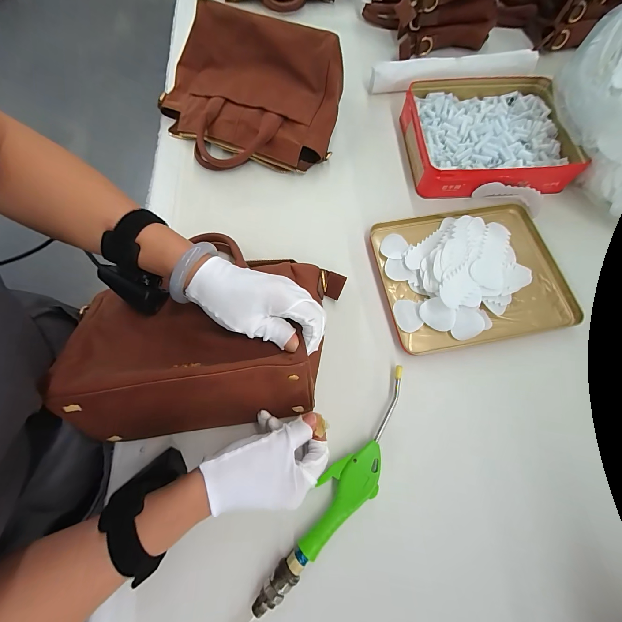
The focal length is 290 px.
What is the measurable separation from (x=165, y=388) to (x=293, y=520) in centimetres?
20.2

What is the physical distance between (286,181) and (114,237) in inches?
11.52

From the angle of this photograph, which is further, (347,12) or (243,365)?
(347,12)

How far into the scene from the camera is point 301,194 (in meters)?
0.474

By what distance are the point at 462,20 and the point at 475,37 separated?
0.050m

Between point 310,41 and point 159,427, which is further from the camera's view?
point 310,41

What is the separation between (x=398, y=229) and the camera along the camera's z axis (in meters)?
0.443

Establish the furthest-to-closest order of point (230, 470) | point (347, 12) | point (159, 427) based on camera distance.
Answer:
point (347, 12) > point (159, 427) > point (230, 470)

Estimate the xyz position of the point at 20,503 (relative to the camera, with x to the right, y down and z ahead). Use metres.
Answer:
(-0.256, 0.170, 0.259)

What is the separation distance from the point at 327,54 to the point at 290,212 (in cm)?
23.7

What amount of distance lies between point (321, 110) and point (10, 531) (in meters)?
0.617

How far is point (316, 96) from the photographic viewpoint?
0.466 m

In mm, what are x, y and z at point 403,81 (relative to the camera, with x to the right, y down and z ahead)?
(167, -414, 529)

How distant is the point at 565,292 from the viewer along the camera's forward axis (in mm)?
412

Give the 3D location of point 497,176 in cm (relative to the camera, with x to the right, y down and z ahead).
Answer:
(26.9, -19.4, 42.4)

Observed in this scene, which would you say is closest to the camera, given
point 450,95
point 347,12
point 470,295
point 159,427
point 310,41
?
point 159,427

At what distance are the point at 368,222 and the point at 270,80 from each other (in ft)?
0.943

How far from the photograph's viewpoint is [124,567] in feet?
0.763

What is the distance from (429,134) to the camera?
0.482 m

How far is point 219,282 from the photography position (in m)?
0.263

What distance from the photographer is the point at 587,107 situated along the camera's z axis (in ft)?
1.288

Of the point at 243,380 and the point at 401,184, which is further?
the point at 401,184

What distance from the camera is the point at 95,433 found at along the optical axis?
30.0cm
